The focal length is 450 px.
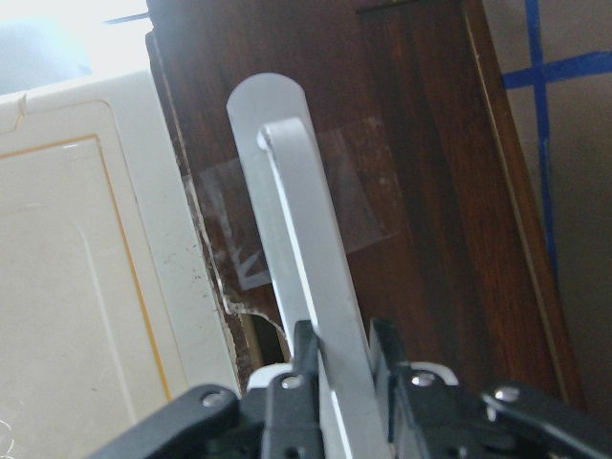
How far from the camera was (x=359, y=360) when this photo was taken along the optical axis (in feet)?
0.456

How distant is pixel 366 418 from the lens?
5.49 inches

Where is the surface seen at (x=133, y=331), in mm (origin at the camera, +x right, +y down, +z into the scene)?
(-103, 59, 256)

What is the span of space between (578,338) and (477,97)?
16.2 centimetres

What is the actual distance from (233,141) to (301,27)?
0.171 feet

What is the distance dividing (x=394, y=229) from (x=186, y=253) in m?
0.134

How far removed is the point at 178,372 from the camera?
0.257m

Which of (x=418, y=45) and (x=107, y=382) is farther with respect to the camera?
(x=418, y=45)

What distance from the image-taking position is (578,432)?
0.090m

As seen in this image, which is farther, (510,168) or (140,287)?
(510,168)

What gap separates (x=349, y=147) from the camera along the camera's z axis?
6.84 inches

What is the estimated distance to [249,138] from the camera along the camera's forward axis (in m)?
0.159

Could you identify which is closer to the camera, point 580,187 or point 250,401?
point 250,401

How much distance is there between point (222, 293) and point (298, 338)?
43 mm

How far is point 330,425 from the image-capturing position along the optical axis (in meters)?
0.162

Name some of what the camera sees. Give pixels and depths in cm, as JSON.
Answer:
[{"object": "white bar", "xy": [295, 240], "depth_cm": 13.5}]

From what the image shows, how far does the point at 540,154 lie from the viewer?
264 millimetres

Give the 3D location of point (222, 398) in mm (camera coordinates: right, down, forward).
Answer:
(-21, 39, 104)
